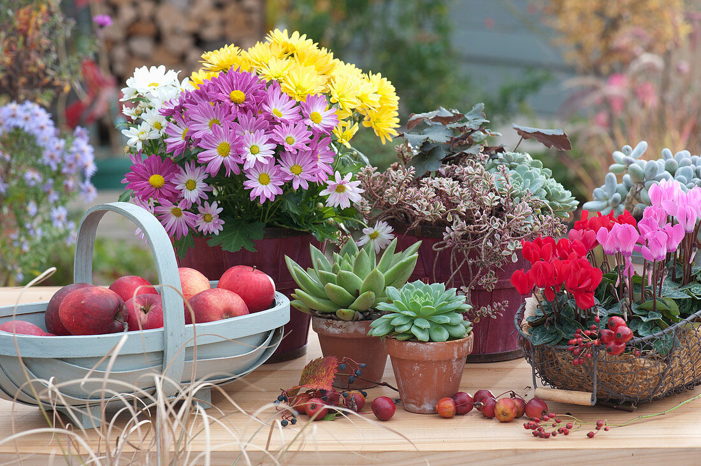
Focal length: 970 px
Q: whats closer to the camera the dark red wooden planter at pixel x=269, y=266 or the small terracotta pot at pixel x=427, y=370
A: The small terracotta pot.
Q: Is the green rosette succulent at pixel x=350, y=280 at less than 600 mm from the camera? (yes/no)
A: No.
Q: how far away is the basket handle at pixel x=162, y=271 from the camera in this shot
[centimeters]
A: 85.0 cm.
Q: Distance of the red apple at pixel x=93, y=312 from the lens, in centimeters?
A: 86.2 cm.
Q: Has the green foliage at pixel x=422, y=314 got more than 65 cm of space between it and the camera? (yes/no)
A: Yes.
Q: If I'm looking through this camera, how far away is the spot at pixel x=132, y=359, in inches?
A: 33.7 in.
